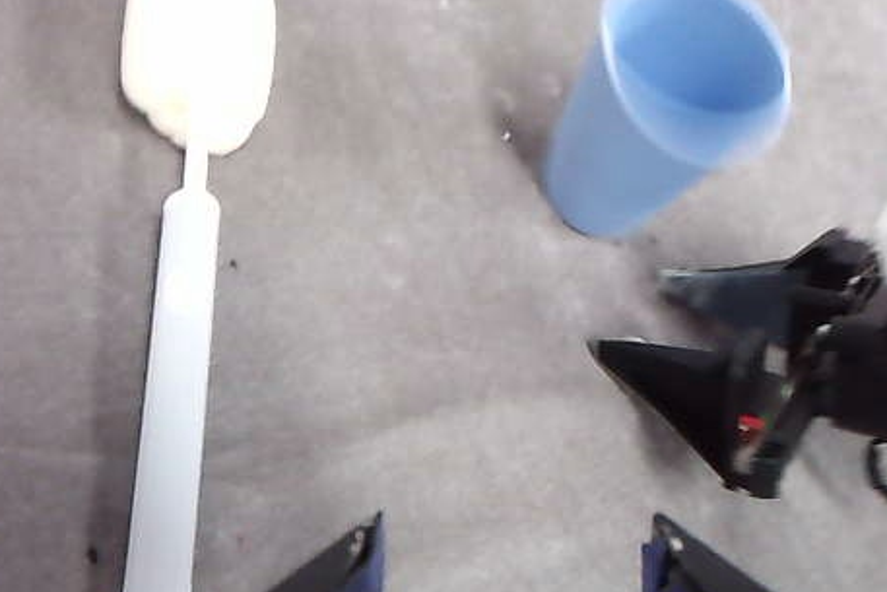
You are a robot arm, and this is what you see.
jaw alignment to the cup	7.4 centimetres to the right and 4.8 centimetres up
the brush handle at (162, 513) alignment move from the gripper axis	10.9 centimetres to the left and 6.6 centimetres down
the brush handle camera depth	27.4 centimetres
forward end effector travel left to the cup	29.8 centimetres
